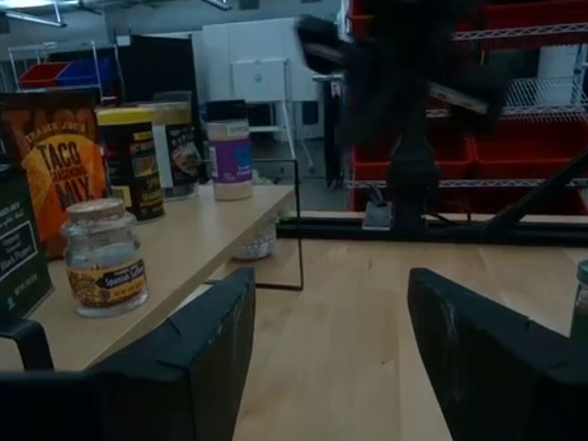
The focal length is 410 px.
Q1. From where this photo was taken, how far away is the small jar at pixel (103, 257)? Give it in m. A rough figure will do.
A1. 0.21 m.

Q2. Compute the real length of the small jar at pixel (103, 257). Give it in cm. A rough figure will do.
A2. 6 cm.

